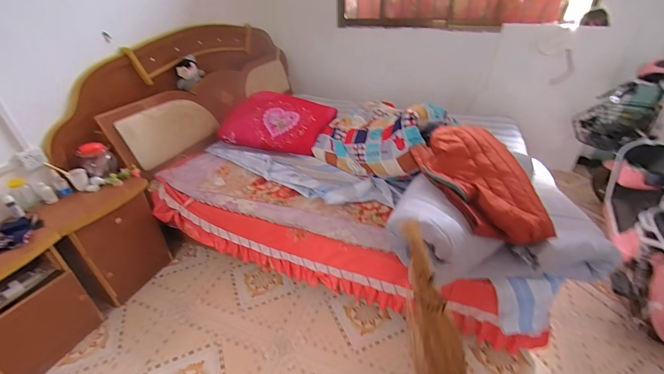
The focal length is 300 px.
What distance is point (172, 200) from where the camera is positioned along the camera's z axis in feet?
5.141

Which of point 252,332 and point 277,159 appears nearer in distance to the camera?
point 252,332

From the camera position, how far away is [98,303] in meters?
1.451

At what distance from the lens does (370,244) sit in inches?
48.43

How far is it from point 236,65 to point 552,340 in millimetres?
2532

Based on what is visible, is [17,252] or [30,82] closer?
[17,252]

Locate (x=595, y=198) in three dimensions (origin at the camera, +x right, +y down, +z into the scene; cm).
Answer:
(171.8, 7.2, 198.7)

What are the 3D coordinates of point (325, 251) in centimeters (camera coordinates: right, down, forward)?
(-2.6, 27.3, 129.8)

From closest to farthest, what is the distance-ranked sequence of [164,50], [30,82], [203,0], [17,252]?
[17,252]
[30,82]
[164,50]
[203,0]

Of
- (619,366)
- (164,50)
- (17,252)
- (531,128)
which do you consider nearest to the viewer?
(17,252)

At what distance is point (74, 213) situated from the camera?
4.325 feet

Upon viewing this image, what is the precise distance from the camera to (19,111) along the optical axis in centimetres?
136.2

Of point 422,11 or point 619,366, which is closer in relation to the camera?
point 619,366

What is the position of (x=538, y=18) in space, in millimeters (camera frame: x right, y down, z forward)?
(1421, -1159, 2098)

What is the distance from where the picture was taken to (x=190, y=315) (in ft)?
4.810

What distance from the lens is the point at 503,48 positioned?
2224 millimetres

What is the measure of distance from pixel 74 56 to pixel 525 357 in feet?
8.395

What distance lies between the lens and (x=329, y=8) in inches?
100.05

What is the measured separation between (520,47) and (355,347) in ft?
7.364

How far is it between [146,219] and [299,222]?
803 mm

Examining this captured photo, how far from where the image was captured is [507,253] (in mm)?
1061

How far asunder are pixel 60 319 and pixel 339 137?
1475mm

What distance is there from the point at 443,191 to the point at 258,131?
120.9cm
